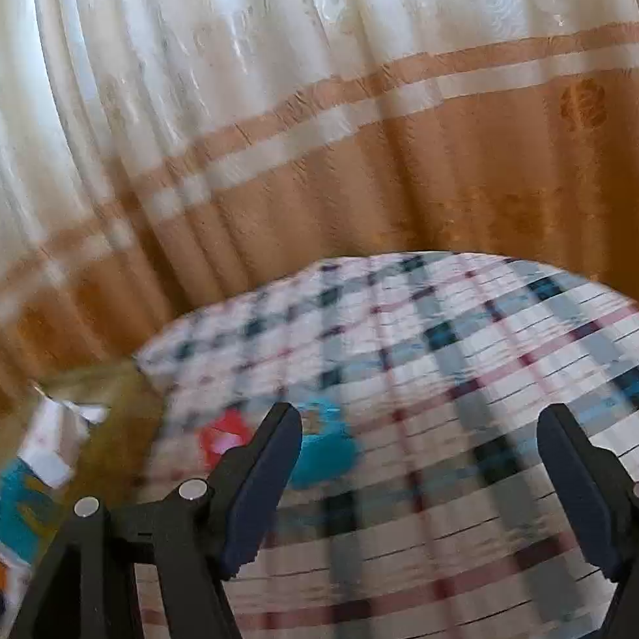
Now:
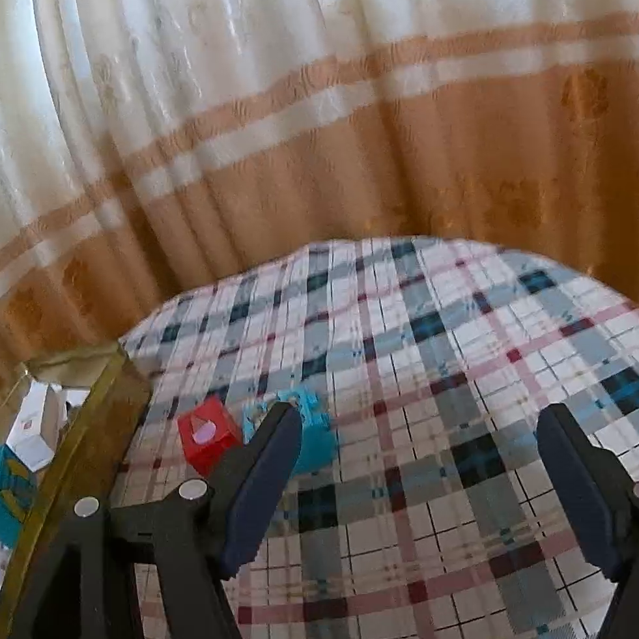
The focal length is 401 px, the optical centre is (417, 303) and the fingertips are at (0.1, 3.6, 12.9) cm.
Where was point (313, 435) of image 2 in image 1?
[332, 443]
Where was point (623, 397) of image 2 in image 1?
[633, 393]
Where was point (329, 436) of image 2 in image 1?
[348, 444]
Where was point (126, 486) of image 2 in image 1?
[143, 499]
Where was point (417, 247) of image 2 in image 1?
[427, 261]
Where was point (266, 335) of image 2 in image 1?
[280, 350]
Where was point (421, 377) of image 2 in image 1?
[437, 384]
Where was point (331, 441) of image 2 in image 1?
[351, 448]
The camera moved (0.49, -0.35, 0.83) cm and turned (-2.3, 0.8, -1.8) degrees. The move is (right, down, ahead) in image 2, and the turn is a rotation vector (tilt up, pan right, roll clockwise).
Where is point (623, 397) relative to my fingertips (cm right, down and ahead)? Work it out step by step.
Match in image 1: (633, 393)
Lens distortion: too large to triangulate
Estimated depth ≈ 17.4 cm
Right of the camera ≈ 10.1 cm
Down from the camera ≈ 4.6 cm
Offset = (right, down, depth) − fingertips = (10.1, 4.6, 17.4) − (0.1, 3.6, 12.9) = (10.0, 1.0, 4.5) cm
Between the fingers? no
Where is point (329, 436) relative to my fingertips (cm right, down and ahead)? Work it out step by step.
Match in image 1: (348, 444)
Lens distortion: small
With the camera's turn undone = (348, 444) rotated by (2.3, -0.8, 1.8) degrees = (339, 424)
Disparity in y = 424 − 436 = -12 px
Pixels from centre = 424 − 303 = 121 px
Depth = (focal length × move down − pixels from centre × move ahead) ÷ disparity = (401 × (-0.35) − 121 × 0.83) ÷ (-12) = (-140.35 − 100.43) ÷ (-12) = -240.78 ÷ (-12) = 20.1 cm
Right of the camera ≈ -4.7 cm
Down from the camera ≈ 7.1 cm
Offset = (right, down, depth) − fingertips = (-4.7, 7.1, 20.1) − (0.1, 3.6, 12.9) = (-4.8, 3.5, 7.2) cm
Between the fingers? no
